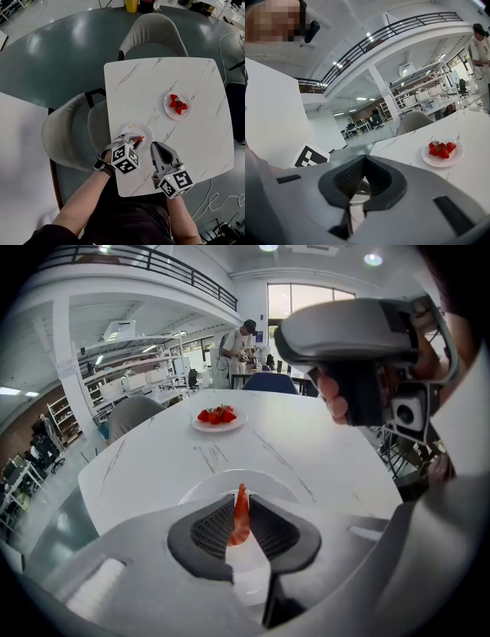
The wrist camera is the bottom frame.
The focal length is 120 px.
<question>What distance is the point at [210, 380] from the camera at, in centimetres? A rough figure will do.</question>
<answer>520 centimetres.</answer>
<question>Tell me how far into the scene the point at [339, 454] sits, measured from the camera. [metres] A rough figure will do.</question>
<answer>0.20 metres.</answer>
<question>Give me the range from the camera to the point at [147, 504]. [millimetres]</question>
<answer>126 millimetres.</answer>
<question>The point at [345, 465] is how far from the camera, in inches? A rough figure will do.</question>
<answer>7 inches.</answer>
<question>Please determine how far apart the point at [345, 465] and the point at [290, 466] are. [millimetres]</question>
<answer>118 millimetres.</answer>
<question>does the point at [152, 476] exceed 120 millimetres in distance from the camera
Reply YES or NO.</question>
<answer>YES.</answer>
